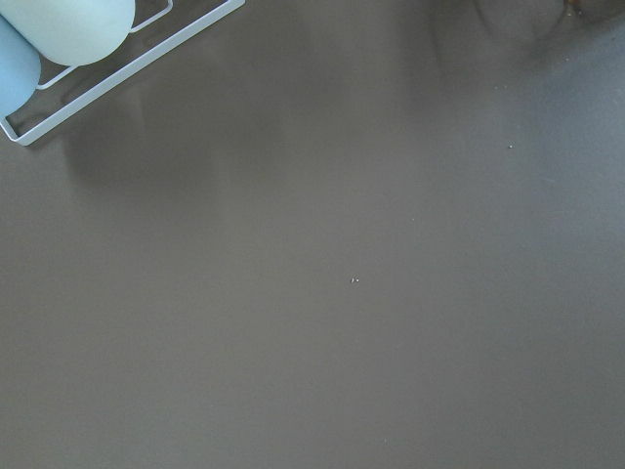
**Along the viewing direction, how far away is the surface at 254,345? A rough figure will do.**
0.37m

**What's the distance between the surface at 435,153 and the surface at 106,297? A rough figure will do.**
0.30m

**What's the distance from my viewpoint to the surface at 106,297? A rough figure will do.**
0.37m

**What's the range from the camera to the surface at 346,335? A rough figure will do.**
0.37m

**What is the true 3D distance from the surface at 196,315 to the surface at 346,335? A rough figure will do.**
0.12m

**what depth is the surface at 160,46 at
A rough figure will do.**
0.38m

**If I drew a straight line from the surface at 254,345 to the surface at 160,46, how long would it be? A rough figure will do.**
0.26m

